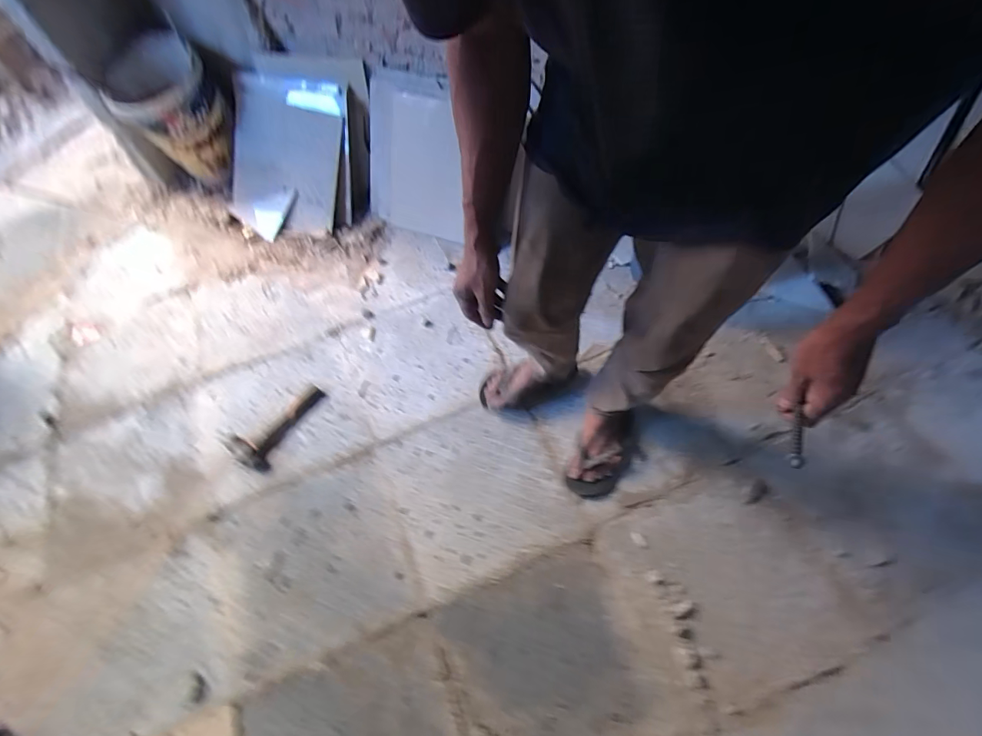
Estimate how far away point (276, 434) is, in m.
1.120
